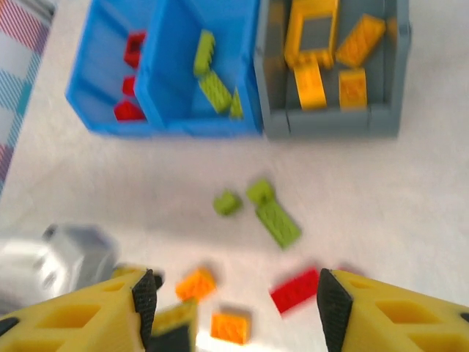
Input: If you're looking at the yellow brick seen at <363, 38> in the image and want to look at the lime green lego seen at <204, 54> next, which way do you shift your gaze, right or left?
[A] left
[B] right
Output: A
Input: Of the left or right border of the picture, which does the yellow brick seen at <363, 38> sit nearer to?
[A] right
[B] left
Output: A
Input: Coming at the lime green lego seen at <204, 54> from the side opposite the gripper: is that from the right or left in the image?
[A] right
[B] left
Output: B
